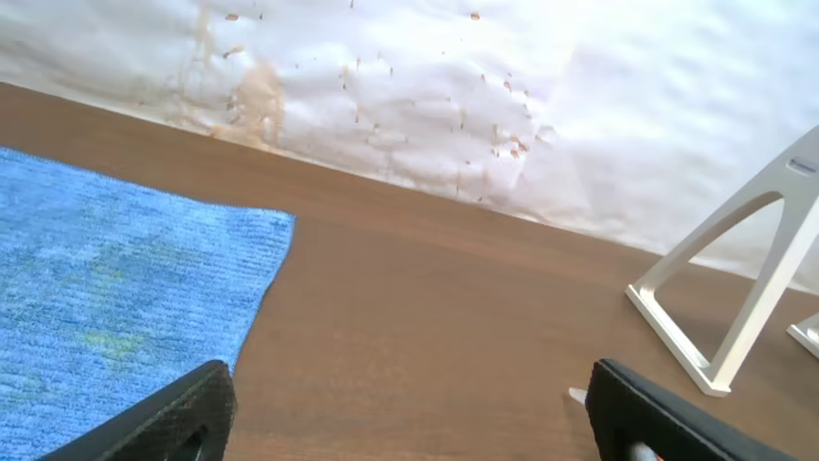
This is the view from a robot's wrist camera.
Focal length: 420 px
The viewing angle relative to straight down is 62°.
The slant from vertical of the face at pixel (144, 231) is 89°.
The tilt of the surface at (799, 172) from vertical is 7°.
